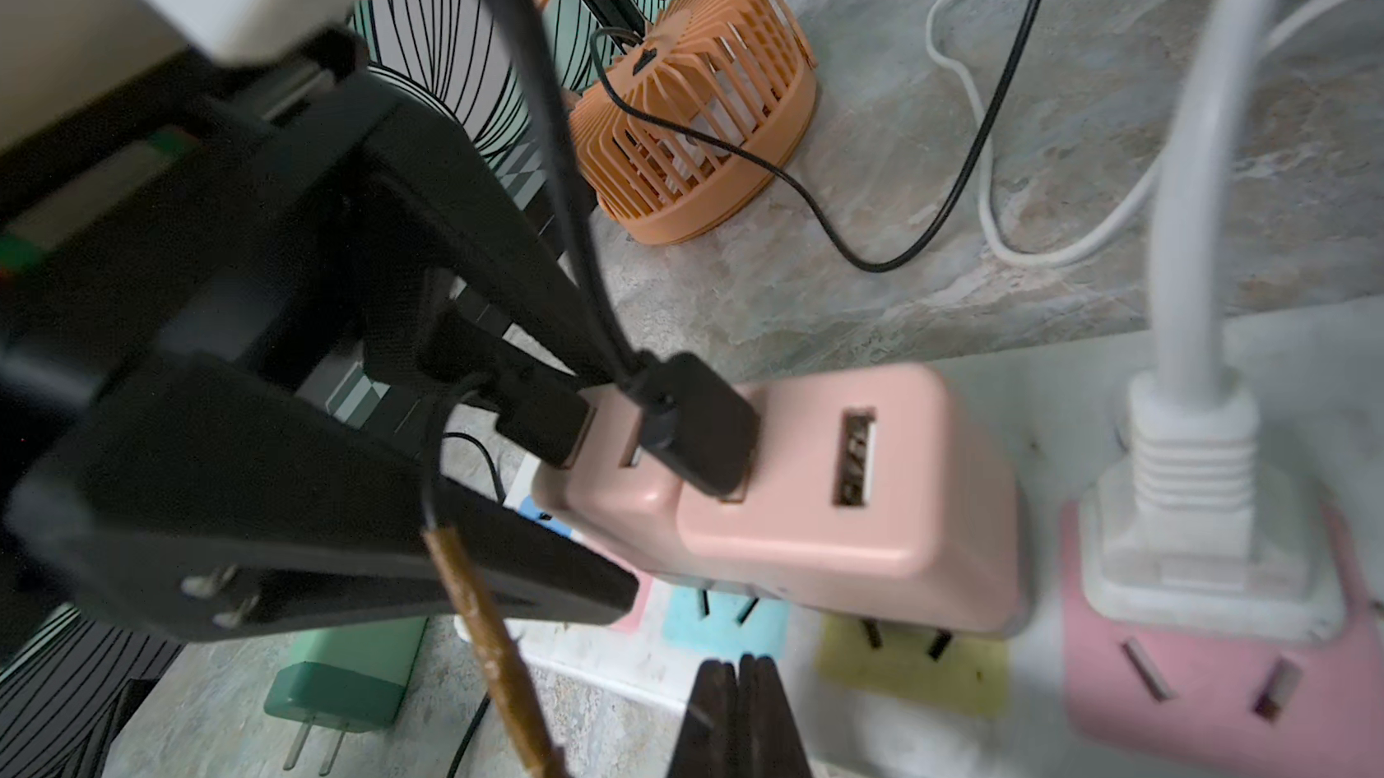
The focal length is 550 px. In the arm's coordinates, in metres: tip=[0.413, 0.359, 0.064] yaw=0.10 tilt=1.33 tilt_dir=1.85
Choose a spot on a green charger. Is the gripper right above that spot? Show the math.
Green charger: at (342, 682)
Spot straight below the gripper: (869, 762)
Offset right in the image ~ -0.204 m
Offset up in the image ~ 0.043 m
Image right, in the arm's axes = (cos(yaw), sin(yaw)) = (cos(0.10), sin(0.10)) = (0.995, 0.100)
Image up, in the arm's axes = (-sin(yaw), cos(yaw)) = (-0.100, 0.995)
Move = offset right * image right + offset up * image up = -0.204 * (0.995, 0.100) + 0.043 * (-0.100, 0.995) = (-0.207, 0.022) m
Goal = tip + move = (0.413, 0.359) + (-0.207, 0.022) = (0.206, 0.381) m
Distance to move = sqrt((-0.207)**2 + 0.022**2) = 0.208 m
Lined up (within 0.02 m)? 0.208 >= 0.02, so no
